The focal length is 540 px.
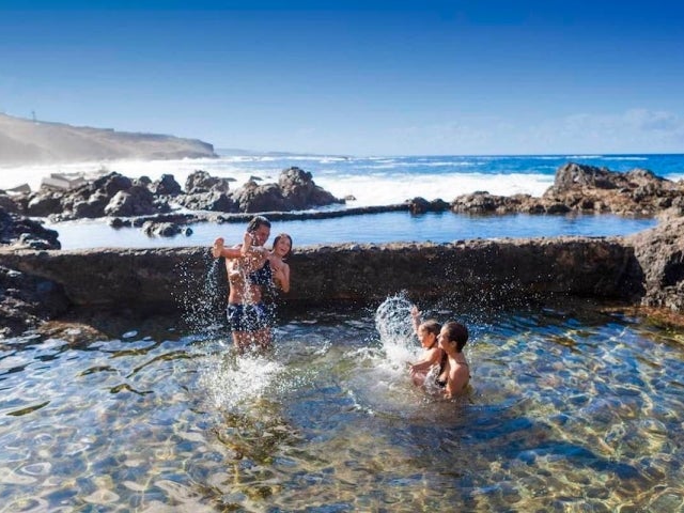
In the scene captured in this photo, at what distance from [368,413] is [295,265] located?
137 inches

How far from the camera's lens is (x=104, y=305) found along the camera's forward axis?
799cm

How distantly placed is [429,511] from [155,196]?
26875mm

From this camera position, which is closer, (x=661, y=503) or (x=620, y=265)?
(x=661, y=503)

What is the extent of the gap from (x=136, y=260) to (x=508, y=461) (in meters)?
5.94

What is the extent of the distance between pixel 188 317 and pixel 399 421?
398cm

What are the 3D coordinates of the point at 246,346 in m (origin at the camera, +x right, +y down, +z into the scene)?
(-1.09, 1.03, 6.10)

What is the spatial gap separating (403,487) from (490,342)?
3.22m

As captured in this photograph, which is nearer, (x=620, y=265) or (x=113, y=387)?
(x=113, y=387)

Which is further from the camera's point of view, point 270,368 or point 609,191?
point 609,191

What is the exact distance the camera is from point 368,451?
425 cm

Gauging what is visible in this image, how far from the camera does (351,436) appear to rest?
447 cm

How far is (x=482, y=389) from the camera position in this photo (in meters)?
5.35

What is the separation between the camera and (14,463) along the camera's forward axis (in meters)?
4.05

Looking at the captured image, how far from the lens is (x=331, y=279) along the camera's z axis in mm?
8100

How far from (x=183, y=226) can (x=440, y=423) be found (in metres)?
15.4

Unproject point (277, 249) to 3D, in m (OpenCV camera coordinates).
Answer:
(-0.71, -0.08, 5.85)

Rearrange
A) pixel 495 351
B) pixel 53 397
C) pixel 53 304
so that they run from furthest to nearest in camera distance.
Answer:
1. pixel 53 304
2. pixel 495 351
3. pixel 53 397

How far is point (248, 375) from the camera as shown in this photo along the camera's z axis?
5.72 meters

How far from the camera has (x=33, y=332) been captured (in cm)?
703

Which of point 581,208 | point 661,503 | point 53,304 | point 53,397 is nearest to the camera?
point 661,503

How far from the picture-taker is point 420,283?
26.4ft

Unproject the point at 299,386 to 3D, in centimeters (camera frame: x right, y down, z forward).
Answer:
(-43, 132, 547)
